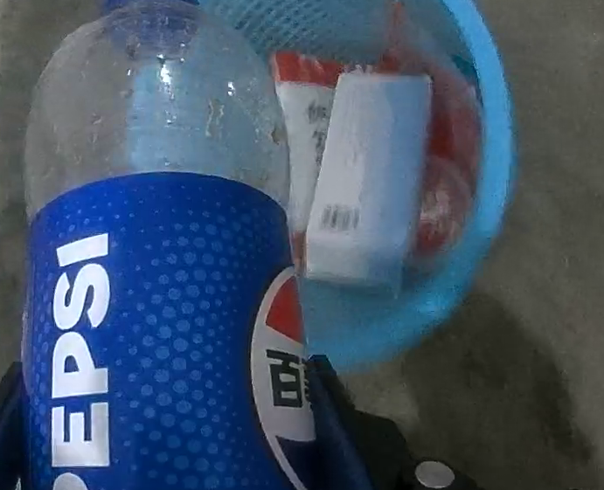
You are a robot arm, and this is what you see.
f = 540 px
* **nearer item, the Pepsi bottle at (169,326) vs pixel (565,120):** The Pepsi bottle at (169,326)
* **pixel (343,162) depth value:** 14.5 inches
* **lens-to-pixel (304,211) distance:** 15.2 inches
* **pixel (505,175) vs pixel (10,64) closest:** Pixel (505,175)
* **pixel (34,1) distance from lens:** 31.3 inches
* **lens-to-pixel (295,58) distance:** 15.1 inches
